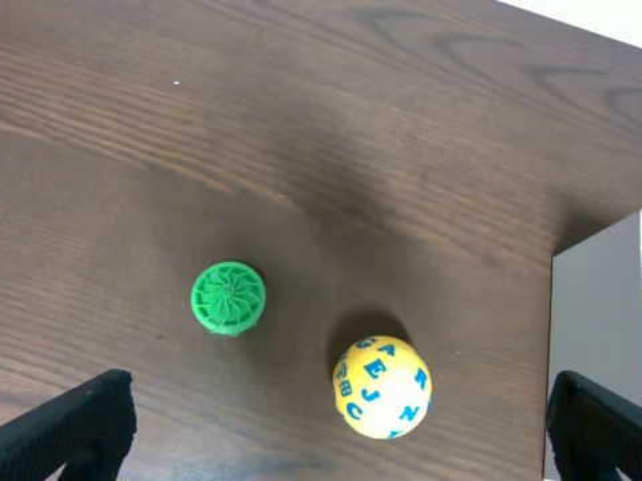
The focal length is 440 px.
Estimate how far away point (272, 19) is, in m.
0.45
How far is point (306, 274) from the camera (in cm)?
35.1
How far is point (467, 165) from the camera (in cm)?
42.1
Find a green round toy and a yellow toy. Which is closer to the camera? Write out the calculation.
Green round toy: pixel (229, 291), depth ≈ 30.8 cm
Yellow toy: pixel (383, 381), depth ≈ 26.5 cm
Depths: 26.5 < 30.8
Answer: yellow toy
